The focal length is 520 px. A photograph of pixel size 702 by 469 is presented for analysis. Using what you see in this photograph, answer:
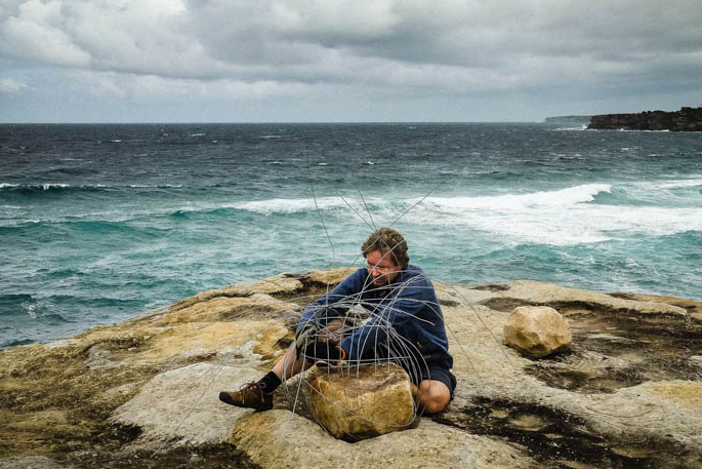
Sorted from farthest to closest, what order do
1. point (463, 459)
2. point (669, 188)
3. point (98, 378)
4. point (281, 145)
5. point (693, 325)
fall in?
point (281, 145) → point (669, 188) → point (693, 325) → point (98, 378) → point (463, 459)

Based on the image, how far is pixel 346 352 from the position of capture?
3.68 meters

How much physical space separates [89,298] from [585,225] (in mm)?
15629

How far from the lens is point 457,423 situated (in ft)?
12.0

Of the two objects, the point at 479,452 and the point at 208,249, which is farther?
the point at 208,249

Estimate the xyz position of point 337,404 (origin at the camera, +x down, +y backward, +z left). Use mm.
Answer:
(1060, -3337, 77)

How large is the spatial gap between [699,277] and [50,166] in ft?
147

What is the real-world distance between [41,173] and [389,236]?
40.6 metres

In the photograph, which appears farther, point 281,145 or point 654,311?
point 281,145

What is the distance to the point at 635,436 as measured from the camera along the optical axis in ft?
11.1

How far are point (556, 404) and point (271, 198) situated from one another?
24.4 metres

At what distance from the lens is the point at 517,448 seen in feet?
10.7

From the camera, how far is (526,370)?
15.3 feet

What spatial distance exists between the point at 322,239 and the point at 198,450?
48.0ft

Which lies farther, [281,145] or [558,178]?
[281,145]

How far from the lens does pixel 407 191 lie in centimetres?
2939

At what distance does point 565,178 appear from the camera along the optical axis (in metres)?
33.1

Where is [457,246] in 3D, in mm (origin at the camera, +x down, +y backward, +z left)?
(369, -15973, -3320)

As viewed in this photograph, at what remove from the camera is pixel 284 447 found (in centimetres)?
330

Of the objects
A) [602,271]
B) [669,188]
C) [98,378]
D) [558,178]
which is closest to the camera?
[98,378]

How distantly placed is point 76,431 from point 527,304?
588 cm

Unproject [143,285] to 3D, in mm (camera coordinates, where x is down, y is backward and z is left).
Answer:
(1267, -13527, 5200)

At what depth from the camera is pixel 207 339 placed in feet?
18.7
